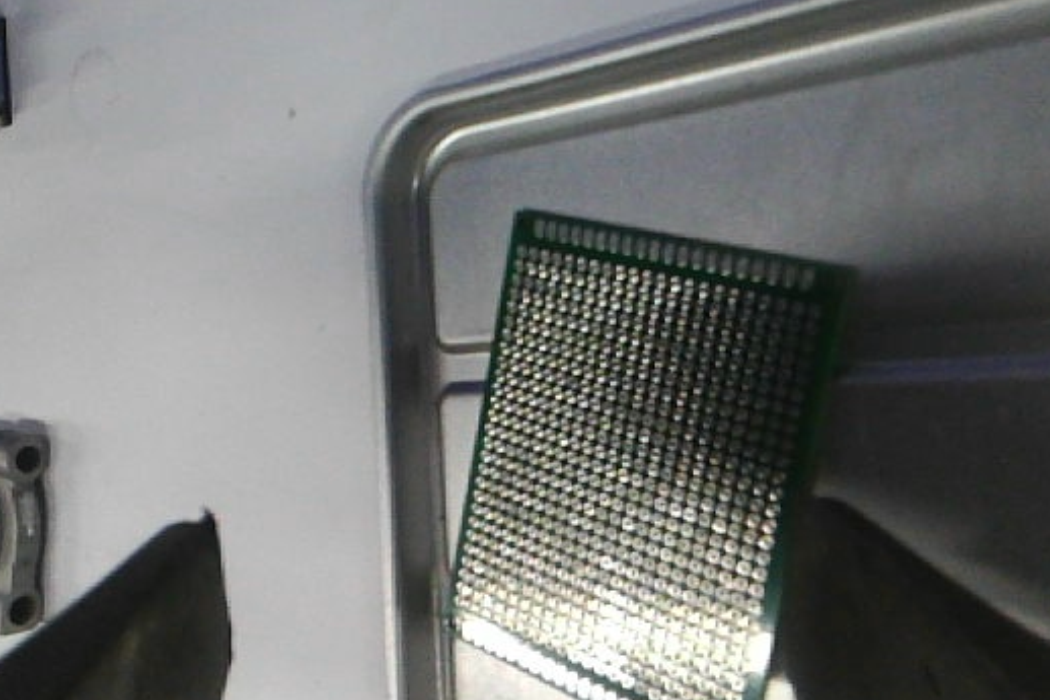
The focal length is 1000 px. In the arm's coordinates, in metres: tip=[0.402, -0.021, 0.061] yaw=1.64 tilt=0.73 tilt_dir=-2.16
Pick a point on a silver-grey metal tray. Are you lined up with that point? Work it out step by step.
Silver-grey metal tray: pixel (921, 122)
Spot straight below the gripper: (691, 527)
Gap right in the image ≈ 0.035 m
Gap up in the image ≈ 0.060 m
Image right, in the arm's axes = (cos(yaw), sin(yaw)) = (cos(1.64), sin(1.64)) = (-0.069, 0.998)
Image up, in the arm's axes = (-sin(yaw), cos(yaw)) = (-0.998, -0.069)
Move = gap right · image right + gap up · image up = 0.035 · (-0.069, 0.998) + 0.060 · (-0.998, -0.069) = (-0.062, 0.031) m
Target = tip + move = (0.402, -0.021) + (-0.062, 0.031) = (0.340, 0.010) m
Distance to move = √((-0.062)² + 0.031²) = 0.069 m
Lined up (within 0.02 m)? 0.069 ≥ 0.02, so no
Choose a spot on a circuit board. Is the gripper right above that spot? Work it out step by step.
Circuit board: pixel (663, 364)
Spot straight below the gripper: (691, 527)
Gap right in the image ≈ -0.004 m
Gap up in the image ≈ 0.026 m
Image right, in the arm's axes = (cos(yaw), sin(yaw)) = (cos(1.64), sin(1.64)) = (-0.069, 0.998)
Image up, in the arm's axes = (-sin(yaw), cos(yaw)) = (-0.998, -0.069)
Move = gap right · image right + gap up · image up = -0.004 · (-0.069, 0.998) + 0.026 · (-0.998, -0.069) = (-0.026, -0.006) m
Target = tip + move = (0.402, -0.021) + (-0.026, -0.006) = (0.376, -0.027) m
Distance to move = √((-0.026)² + (-0.006)²) = 0.027 m
Lined up (within 0.02 m)? 0.027 ≥ 0.02, so no
